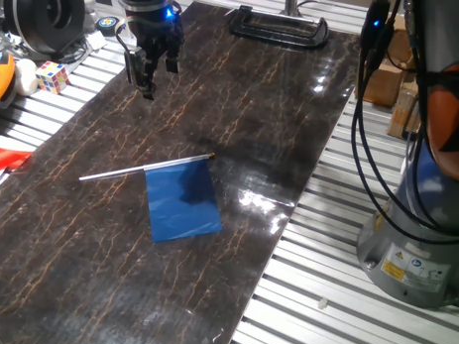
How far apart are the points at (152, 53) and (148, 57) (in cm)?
0.9
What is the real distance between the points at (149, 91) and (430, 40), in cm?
45.5
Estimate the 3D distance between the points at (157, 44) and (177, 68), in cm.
10.4
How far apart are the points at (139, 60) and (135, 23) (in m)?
0.056
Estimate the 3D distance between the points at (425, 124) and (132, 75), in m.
0.455
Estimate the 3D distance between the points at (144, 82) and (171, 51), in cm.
9.9
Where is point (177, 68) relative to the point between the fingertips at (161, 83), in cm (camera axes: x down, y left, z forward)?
-3.1, -2.9, 1.6
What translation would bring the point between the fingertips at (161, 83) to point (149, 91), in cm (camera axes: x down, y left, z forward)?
2.3, 1.5, -4.4
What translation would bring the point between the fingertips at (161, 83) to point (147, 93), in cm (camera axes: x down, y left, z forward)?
2.6, 1.8, -4.4
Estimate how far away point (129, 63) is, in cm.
72.5
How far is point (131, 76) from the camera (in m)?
0.746
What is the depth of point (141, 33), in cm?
71.0
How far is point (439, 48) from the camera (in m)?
0.471
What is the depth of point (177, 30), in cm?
79.7
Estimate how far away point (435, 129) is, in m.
0.499
